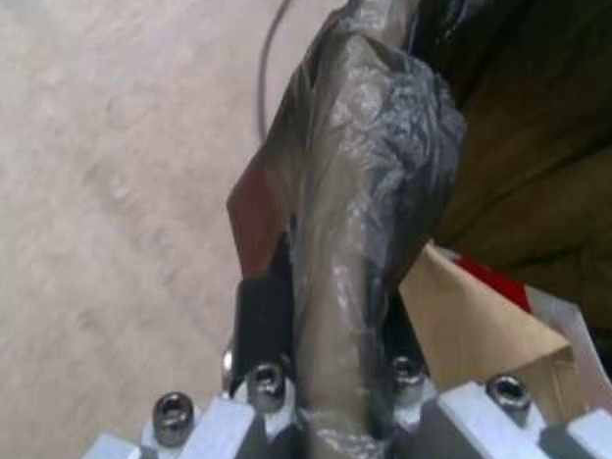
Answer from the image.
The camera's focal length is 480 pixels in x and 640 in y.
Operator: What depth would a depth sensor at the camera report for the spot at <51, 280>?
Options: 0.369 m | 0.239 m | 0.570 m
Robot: 0.570 m
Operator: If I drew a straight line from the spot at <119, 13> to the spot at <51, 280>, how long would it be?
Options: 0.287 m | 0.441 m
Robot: 0.441 m
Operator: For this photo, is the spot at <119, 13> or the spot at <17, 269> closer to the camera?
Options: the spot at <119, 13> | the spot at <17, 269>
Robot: the spot at <17, 269>
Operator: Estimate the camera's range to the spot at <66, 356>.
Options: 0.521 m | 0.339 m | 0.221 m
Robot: 0.521 m
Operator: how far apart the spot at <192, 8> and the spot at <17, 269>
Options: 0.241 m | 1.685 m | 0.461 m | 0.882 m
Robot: 0.461 m
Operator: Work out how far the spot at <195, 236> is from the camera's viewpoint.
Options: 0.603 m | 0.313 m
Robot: 0.603 m
